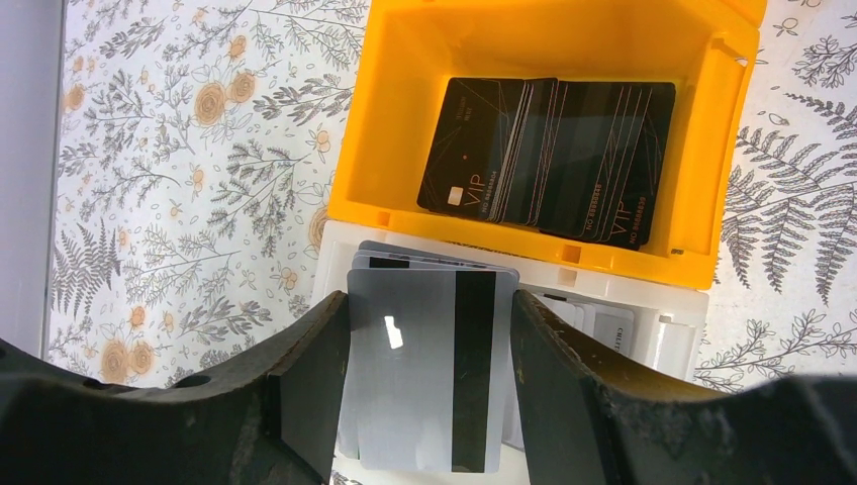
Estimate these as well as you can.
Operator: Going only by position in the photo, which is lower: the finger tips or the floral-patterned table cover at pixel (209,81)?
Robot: The finger tips.
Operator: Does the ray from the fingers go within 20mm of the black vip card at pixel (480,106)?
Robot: No.
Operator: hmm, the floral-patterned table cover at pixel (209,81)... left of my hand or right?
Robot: Left.
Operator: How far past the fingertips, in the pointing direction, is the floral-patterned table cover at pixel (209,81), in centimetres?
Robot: 28.3cm.
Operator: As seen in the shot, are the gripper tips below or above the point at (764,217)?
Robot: Below.
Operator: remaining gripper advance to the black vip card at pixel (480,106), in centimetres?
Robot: 15.6cm.
